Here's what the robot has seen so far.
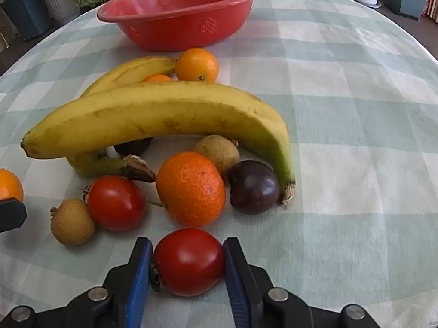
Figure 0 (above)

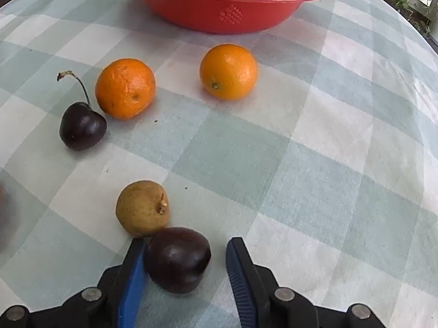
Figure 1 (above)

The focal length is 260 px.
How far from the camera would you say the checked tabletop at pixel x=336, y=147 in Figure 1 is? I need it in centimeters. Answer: I'd say 14.9cm.
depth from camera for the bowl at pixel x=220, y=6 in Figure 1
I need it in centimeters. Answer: Approximately 15.4cm.
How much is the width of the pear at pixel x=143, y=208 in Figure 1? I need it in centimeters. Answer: 2.6cm
